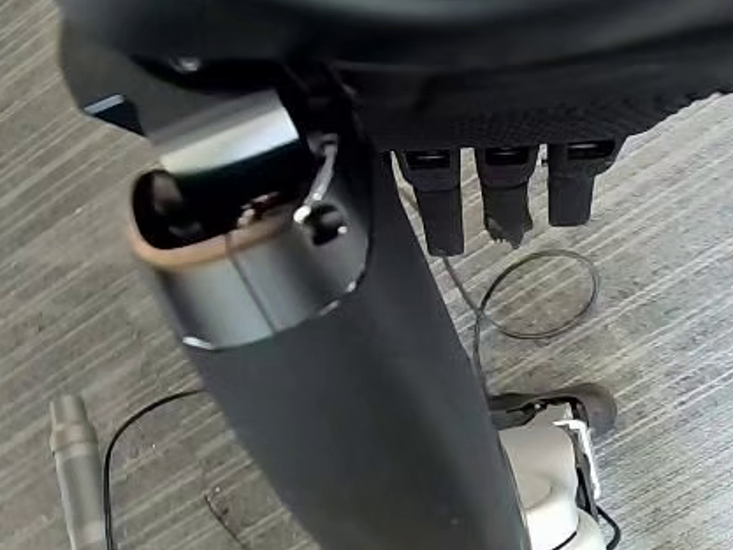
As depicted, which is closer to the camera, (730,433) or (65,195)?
(730,433)

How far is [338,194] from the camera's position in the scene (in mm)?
63

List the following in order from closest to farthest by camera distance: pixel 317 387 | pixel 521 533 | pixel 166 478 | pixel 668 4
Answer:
pixel 668 4
pixel 317 387
pixel 521 533
pixel 166 478

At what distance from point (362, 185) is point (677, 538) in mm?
642

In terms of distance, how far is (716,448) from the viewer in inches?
20.76

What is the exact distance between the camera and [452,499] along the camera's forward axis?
3.19 inches

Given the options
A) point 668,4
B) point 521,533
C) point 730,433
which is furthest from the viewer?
point 730,433

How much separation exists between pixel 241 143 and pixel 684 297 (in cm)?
61.1

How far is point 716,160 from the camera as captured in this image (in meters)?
0.556

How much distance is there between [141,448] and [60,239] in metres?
0.310

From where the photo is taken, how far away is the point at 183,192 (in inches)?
2.62

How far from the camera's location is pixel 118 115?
68 mm

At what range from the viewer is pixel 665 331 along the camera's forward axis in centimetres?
55.4

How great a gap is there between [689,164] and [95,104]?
25.37 inches

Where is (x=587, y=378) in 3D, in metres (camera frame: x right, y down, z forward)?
(0.250, 0.118, 0.575)

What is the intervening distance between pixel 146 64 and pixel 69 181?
0.836 m

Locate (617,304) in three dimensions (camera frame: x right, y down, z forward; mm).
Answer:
(284, 34, 572)

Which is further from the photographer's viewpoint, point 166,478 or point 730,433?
point 166,478

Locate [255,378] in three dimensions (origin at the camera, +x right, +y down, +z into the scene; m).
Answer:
(-0.013, 0.013, 0.066)

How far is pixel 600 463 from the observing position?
562 millimetres

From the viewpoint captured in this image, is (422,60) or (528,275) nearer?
(422,60)

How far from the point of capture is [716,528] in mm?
521

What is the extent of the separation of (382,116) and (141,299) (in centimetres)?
73.5
